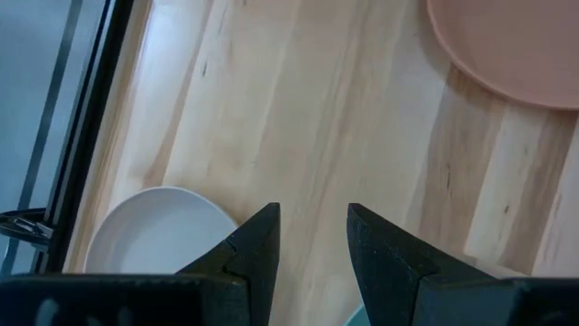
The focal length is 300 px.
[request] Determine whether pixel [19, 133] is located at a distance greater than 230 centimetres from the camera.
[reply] no
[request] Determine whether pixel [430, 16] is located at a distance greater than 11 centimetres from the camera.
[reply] yes
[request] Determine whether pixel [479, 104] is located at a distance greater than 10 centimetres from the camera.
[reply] yes
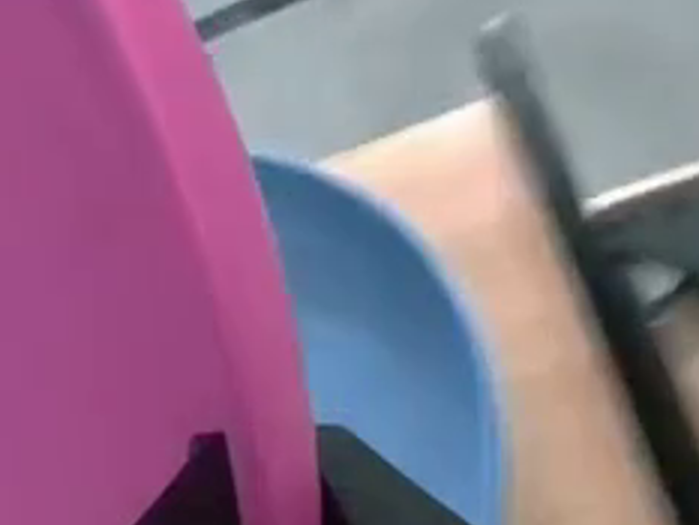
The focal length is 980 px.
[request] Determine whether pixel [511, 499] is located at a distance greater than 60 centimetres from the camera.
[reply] no
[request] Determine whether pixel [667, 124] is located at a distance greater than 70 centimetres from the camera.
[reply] yes
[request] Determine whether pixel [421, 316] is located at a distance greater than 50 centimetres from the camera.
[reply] no
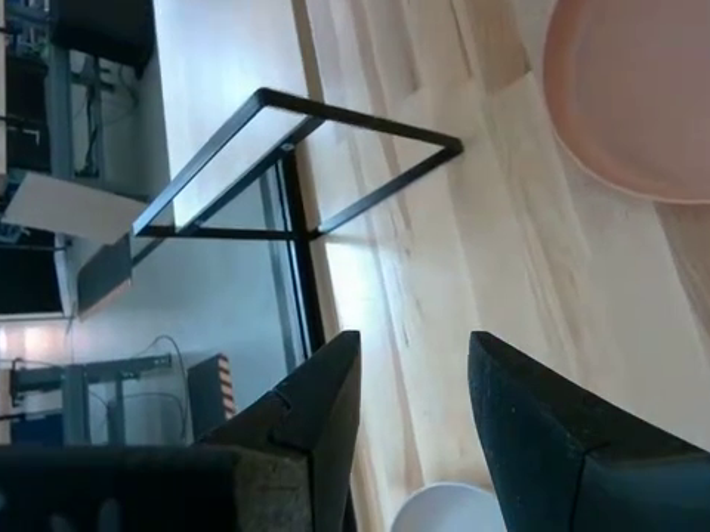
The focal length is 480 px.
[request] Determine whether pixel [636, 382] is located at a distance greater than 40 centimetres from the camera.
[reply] no
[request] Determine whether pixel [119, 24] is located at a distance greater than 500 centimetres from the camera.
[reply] no
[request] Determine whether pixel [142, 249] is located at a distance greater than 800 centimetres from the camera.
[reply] no
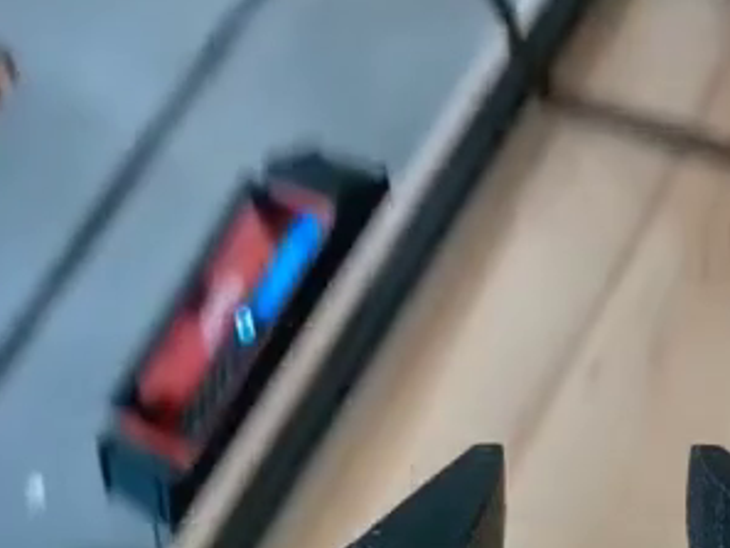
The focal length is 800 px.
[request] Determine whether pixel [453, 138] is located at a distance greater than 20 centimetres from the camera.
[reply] yes
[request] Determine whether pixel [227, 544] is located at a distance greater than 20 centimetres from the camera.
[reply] yes
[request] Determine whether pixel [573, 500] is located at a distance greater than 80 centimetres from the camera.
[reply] no
